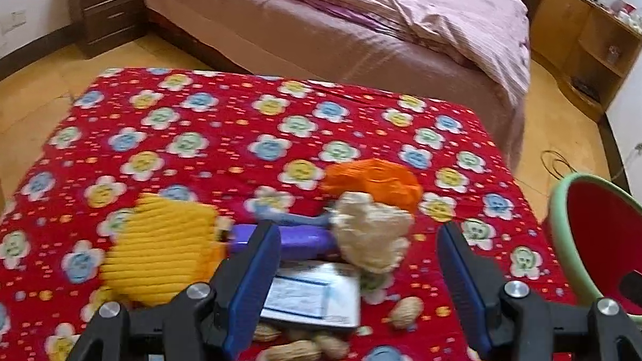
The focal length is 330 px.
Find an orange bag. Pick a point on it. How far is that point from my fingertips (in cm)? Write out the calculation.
Where the fingertips would meet: at (362, 227), depth: about 13.1 cm
Orange bag: at (385, 181), depth: about 24.8 cm
Ahead = object depth - fingertip depth = 24.8 - 13.1 = 11.7 cm
Right of the fingertips: about 1.8 cm
Down from the fingertips: about -0.6 cm
Straight-line distance = sqrt(ahead^2 + right^2 + down^2) = sqrt(11.7^2 + 1.8^2 + (-0.6)^2) = 11.9 cm
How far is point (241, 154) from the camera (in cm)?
31.0
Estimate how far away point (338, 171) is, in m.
0.264
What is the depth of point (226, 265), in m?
0.087
